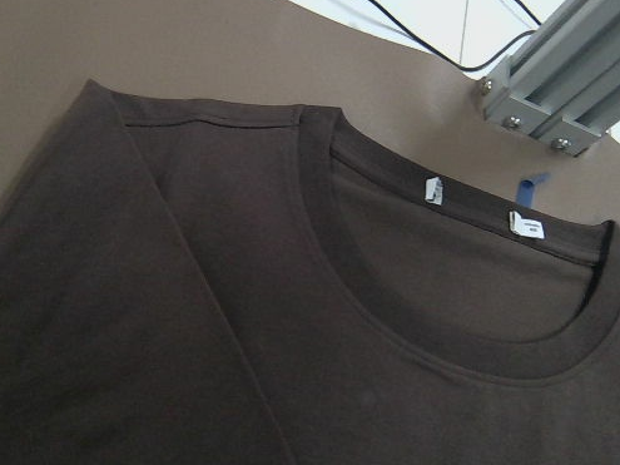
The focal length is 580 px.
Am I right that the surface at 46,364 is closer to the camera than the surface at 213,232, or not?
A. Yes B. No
A. Yes
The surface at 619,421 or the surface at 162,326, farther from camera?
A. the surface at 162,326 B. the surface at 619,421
B. the surface at 619,421
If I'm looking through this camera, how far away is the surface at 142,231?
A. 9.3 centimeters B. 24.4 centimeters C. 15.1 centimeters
B. 24.4 centimeters
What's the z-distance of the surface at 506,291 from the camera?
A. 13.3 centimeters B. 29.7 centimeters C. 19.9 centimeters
B. 29.7 centimeters
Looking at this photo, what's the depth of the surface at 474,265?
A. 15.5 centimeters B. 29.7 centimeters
B. 29.7 centimeters
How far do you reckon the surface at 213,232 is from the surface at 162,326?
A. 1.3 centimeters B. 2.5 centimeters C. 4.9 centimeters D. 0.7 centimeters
C. 4.9 centimeters
